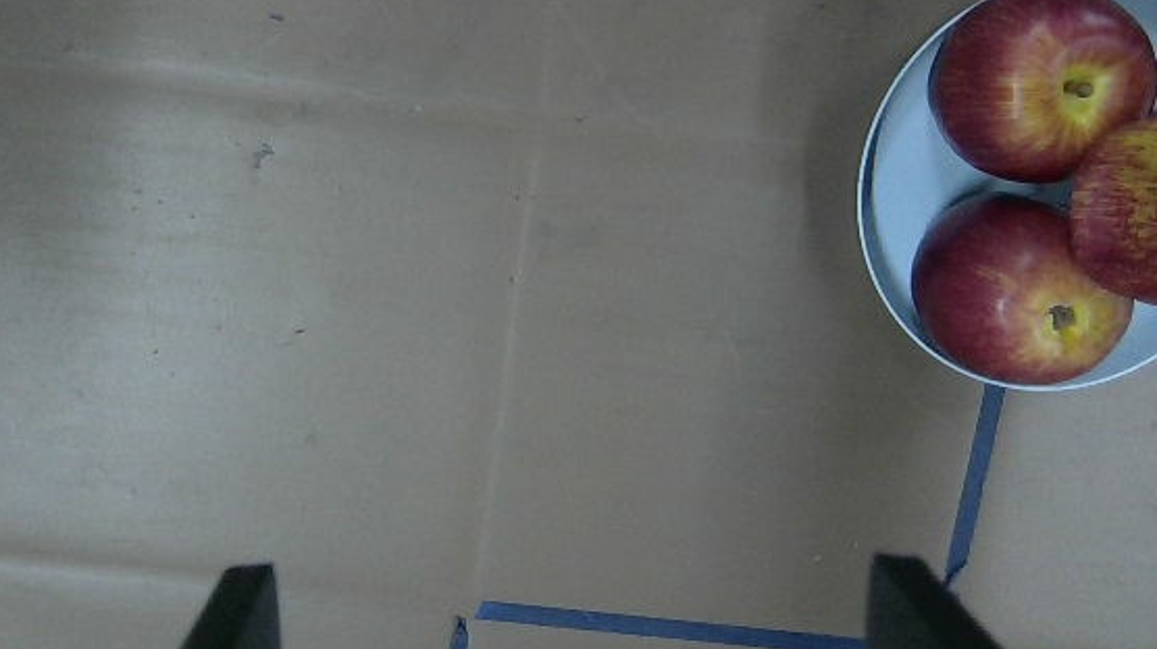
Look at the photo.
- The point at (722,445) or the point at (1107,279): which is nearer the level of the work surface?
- the point at (722,445)
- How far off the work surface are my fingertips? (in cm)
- 28.3 centimetres
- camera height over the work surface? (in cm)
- 43.3 centimetres
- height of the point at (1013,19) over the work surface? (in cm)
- 6.5 centimetres
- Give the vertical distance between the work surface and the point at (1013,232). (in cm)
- 6.3 centimetres
